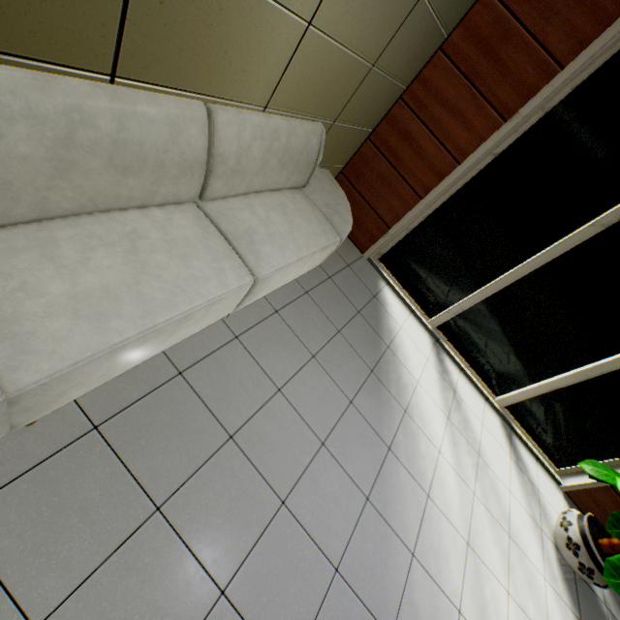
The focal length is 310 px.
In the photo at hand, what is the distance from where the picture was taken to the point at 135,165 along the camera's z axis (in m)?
1.40

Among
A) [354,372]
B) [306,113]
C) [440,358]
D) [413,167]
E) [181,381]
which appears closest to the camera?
[181,381]

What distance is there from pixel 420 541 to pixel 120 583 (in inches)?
78.4

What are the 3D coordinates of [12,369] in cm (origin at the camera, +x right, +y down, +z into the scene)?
(-96, 19, 100)

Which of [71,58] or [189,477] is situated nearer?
[71,58]

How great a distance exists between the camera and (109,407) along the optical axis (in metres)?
1.61

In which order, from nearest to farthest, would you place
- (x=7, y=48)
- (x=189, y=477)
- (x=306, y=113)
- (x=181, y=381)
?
(x=7, y=48) < (x=189, y=477) < (x=181, y=381) < (x=306, y=113)

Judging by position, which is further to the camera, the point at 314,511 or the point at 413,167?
the point at 413,167

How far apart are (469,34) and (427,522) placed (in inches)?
169

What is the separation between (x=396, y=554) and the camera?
6.99ft

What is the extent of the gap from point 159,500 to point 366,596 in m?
1.38

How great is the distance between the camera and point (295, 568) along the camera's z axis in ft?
5.65

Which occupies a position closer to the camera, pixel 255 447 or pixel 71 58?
pixel 71 58

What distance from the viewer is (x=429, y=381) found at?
3545 mm

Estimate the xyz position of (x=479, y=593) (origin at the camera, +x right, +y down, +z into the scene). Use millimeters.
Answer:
(1292, 2166, 2369)

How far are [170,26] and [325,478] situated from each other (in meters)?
2.54

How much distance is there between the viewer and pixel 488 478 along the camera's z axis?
3229 mm

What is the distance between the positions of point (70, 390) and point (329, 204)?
97.0 inches

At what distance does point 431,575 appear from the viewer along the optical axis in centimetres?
221

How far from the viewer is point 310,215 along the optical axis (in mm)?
2625

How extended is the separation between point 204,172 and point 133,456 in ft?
5.10

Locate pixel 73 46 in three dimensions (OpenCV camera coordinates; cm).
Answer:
(-84, -93, 110)

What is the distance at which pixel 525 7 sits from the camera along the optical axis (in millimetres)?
2629
